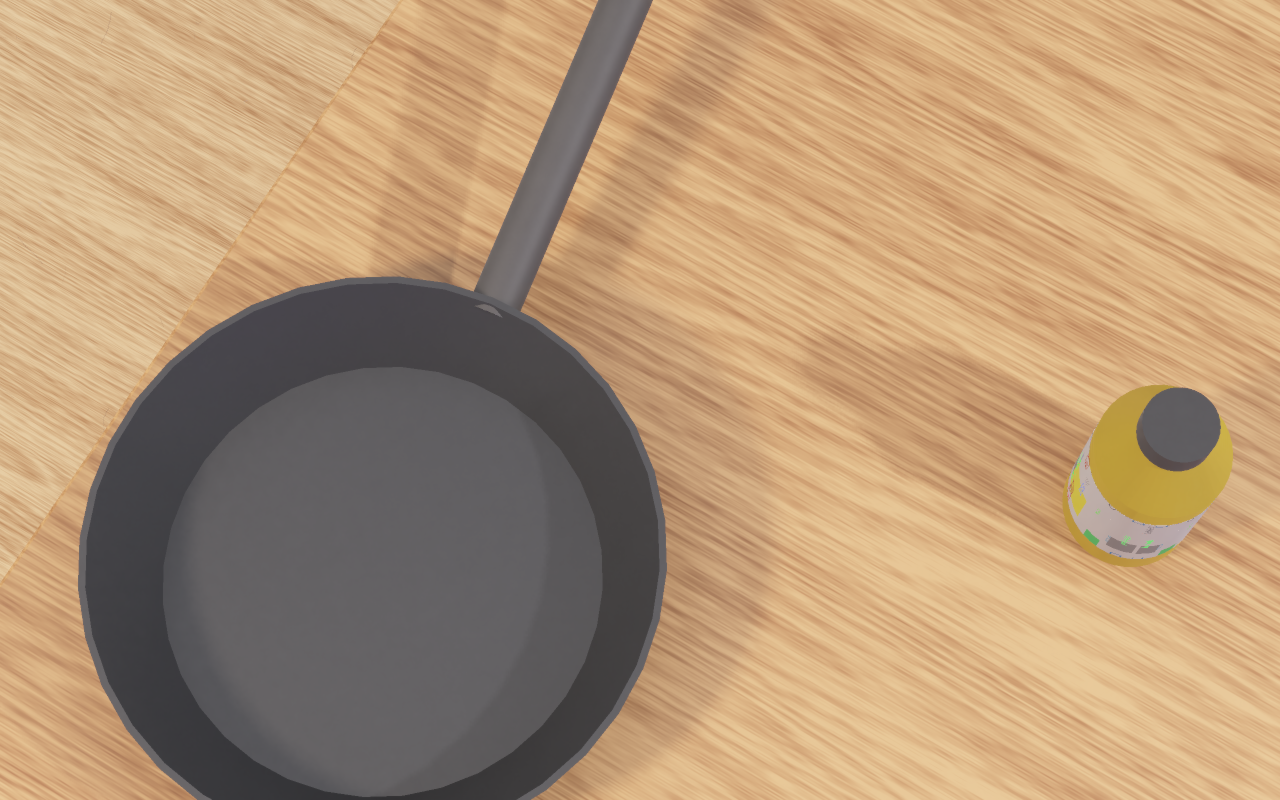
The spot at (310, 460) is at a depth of 1.106 metres.
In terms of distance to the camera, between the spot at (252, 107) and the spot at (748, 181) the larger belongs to the spot at (252, 107).
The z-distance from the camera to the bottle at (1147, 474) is 1.003 metres.
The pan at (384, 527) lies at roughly 1.098 metres from the camera.
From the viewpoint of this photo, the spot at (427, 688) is 1.077 metres away.
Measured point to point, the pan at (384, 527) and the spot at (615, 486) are 0.101 metres apart.
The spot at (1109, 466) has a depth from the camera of 1.015 metres.
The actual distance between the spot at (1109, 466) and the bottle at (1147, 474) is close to 0.018 metres.
